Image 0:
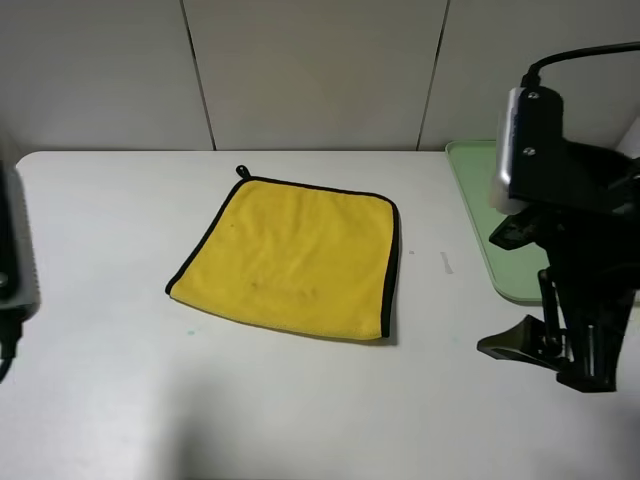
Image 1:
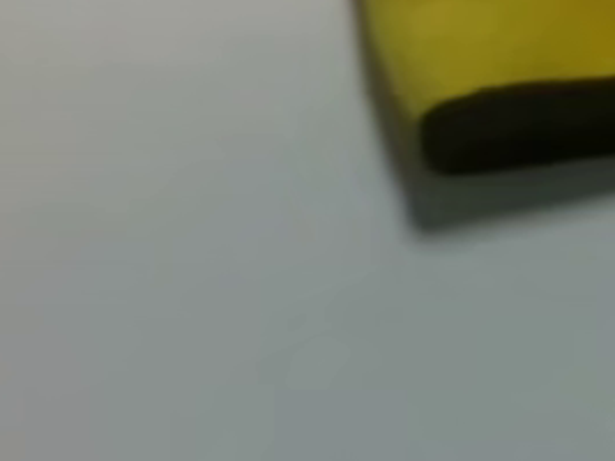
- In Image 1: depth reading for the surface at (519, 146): 281 millimetres.
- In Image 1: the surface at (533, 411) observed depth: 290 millimetres.
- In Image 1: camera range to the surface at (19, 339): 281 millimetres.
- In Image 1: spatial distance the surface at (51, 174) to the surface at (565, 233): 106 millimetres.
